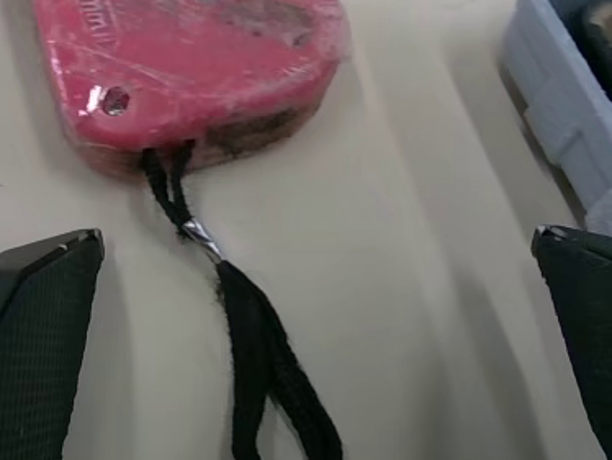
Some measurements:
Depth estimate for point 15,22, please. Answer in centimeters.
Close to 12.1 cm.
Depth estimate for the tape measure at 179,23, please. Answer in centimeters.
Close to 10.7 cm.
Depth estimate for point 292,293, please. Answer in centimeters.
Close to 10.6 cm.
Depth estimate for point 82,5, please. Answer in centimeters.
Close to 10.4 cm.
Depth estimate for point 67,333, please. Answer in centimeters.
Close to 8.7 cm.
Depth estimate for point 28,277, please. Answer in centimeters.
Close to 7.6 cm.
